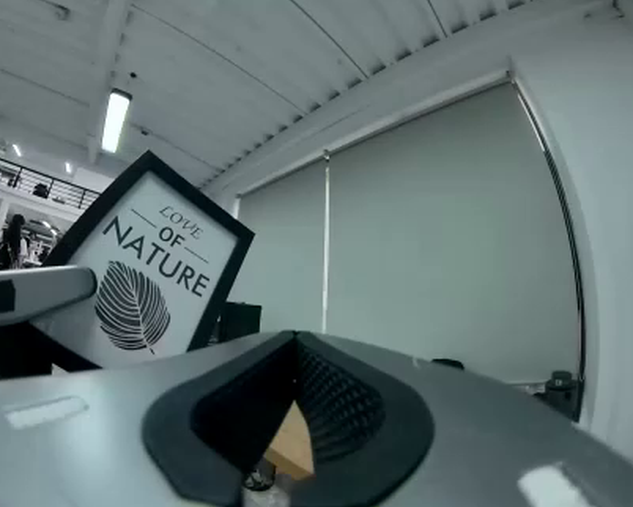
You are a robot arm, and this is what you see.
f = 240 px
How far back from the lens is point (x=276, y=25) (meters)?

1.241 meters

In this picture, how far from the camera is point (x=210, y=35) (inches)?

49.3 inches

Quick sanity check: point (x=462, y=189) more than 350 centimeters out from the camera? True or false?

False

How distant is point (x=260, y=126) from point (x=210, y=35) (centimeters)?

117.6 centimeters

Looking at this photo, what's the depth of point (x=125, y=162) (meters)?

2.963 meters

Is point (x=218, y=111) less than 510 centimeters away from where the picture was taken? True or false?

True

